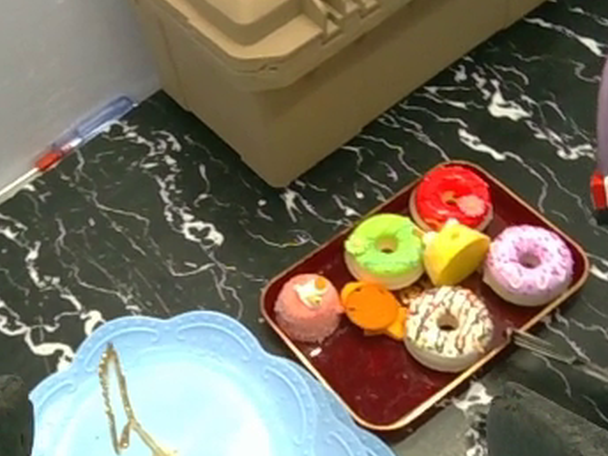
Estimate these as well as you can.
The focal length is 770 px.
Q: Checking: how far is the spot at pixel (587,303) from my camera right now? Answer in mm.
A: 633
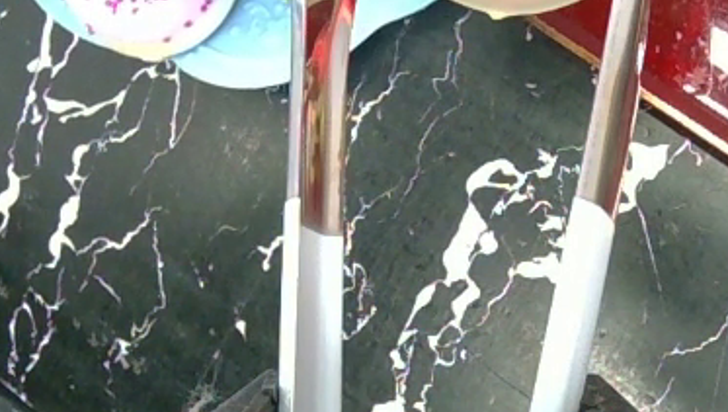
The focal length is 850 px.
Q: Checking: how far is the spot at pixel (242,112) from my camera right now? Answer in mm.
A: 359
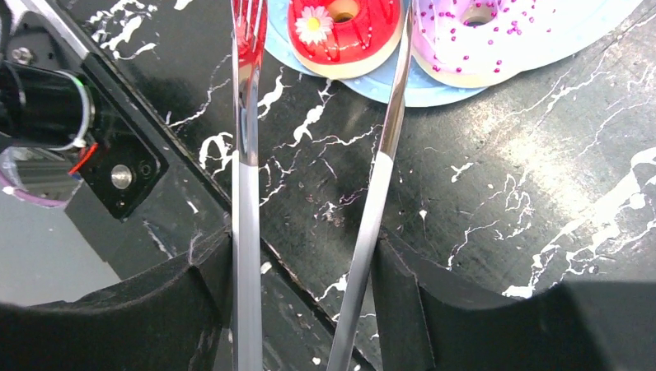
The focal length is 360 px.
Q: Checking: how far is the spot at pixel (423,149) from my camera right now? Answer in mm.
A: 226
